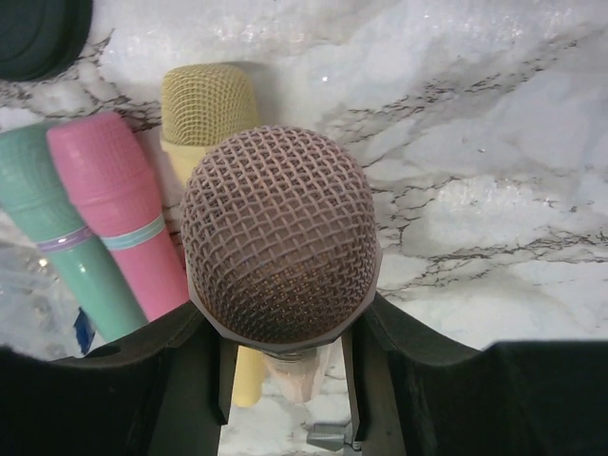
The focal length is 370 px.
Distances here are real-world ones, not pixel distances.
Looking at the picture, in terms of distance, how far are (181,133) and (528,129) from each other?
165 mm

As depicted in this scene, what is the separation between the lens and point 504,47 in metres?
0.167

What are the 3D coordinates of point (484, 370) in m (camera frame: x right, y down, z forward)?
(0.019, 0.015, 0.038)

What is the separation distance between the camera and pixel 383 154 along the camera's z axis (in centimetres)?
19.9

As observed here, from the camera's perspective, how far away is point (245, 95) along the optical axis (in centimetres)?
16.7

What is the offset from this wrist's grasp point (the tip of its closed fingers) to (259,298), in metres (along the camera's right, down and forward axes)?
(-0.005, -0.003, -0.061)

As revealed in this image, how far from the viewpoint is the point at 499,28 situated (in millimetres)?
164

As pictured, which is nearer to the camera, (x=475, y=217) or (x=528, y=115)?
(x=528, y=115)

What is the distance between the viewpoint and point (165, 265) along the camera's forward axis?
0.740ft

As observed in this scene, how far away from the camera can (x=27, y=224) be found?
0.211m

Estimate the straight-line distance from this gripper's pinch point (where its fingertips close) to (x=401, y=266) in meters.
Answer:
0.102

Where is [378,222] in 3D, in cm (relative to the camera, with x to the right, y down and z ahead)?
(4.2, -0.4, 21.8)

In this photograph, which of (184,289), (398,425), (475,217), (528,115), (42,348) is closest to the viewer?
(398,425)

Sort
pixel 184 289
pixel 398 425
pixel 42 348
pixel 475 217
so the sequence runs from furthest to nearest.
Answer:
pixel 42 348
pixel 184 289
pixel 475 217
pixel 398 425

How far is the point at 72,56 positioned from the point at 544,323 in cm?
31.6

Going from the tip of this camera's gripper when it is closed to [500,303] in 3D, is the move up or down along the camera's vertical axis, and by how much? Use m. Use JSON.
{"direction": "down", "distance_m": 0.026}

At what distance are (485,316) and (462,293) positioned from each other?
24 millimetres

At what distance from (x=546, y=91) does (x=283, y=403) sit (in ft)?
0.926

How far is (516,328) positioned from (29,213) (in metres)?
0.299

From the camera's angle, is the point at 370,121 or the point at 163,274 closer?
the point at 370,121

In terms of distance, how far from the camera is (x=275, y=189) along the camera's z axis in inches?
3.43

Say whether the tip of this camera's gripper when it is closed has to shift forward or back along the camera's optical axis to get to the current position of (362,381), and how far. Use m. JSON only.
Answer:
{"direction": "back", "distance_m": 0.048}

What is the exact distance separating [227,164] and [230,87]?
0.289ft

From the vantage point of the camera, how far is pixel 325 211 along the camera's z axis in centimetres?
8.8

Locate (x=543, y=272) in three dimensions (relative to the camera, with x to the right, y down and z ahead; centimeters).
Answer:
(13.8, 2.4, 21.4)

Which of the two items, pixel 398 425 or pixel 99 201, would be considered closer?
pixel 398 425

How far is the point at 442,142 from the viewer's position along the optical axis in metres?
0.191
